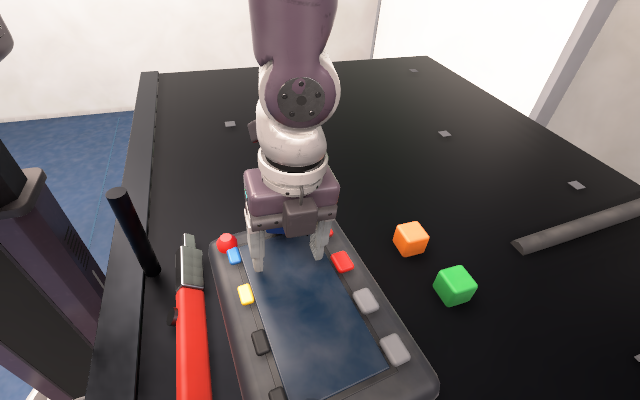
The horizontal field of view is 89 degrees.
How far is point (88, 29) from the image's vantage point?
216.6 centimetres

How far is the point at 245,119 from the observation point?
0.83m

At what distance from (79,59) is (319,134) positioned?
273.0 centimetres

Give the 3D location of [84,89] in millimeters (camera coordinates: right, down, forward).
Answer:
(-1712, -803, 2381)

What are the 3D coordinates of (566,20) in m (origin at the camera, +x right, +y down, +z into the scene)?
(0.705, -0.513, 0.937)

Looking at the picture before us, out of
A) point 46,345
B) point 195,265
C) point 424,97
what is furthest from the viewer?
point 424,97

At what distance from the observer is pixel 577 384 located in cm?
38.8

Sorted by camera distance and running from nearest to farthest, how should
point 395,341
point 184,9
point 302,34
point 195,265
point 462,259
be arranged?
point 302,34 → point 395,341 → point 195,265 → point 462,259 → point 184,9

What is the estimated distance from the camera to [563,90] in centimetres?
102.7

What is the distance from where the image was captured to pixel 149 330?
0.41 m

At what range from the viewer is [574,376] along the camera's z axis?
394 mm

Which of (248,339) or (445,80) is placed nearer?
(248,339)

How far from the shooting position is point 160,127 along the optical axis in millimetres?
777

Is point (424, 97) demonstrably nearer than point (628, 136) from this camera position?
Yes

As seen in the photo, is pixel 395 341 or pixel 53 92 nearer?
pixel 395 341

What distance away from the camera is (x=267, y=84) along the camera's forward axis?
246 mm

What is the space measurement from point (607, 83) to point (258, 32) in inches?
93.38

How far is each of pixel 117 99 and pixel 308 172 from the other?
2.77 m

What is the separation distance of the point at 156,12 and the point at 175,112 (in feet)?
6.21

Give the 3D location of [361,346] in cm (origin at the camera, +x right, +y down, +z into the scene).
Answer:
(4.6, 16.1, 35.9)

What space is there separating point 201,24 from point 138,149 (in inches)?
81.82

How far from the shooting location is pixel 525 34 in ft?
3.48

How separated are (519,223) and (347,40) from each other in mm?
2588
